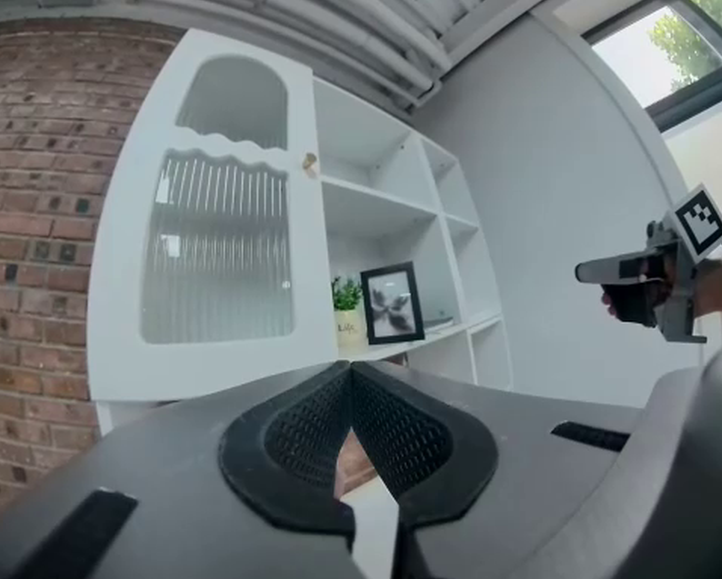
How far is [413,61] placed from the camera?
0.908 meters

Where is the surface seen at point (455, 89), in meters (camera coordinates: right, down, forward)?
(0.622, -1.207, 1.045)

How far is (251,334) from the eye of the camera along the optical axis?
0.263 m

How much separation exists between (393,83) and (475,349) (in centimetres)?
138.8

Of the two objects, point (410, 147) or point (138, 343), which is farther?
point (410, 147)

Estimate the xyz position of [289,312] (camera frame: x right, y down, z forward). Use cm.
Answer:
(-9.4, 3.1, 29.4)

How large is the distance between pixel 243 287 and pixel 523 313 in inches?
43.73

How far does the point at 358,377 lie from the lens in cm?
10.5

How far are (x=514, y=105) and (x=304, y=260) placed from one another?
4.408ft

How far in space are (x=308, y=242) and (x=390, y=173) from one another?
57.0 cm

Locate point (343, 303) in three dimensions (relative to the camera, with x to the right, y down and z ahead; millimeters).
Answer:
(-41, 33, 552)

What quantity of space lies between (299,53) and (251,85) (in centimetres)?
88.9

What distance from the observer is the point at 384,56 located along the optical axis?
30.21 inches

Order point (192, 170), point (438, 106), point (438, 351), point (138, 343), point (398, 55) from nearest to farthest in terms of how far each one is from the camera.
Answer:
point (138, 343) < point (192, 170) < point (438, 351) < point (398, 55) < point (438, 106)

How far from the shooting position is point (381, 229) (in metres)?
0.667

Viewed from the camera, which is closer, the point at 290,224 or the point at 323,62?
the point at 290,224

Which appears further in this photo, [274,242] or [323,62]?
[323,62]

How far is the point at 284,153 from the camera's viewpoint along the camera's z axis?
1.028ft

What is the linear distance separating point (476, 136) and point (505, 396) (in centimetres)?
140.2

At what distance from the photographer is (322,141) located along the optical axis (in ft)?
2.040

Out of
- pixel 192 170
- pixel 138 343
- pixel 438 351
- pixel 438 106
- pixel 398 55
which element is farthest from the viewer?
pixel 438 106

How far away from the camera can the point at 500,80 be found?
83.4 centimetres

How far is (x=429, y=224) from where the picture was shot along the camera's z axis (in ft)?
2.083
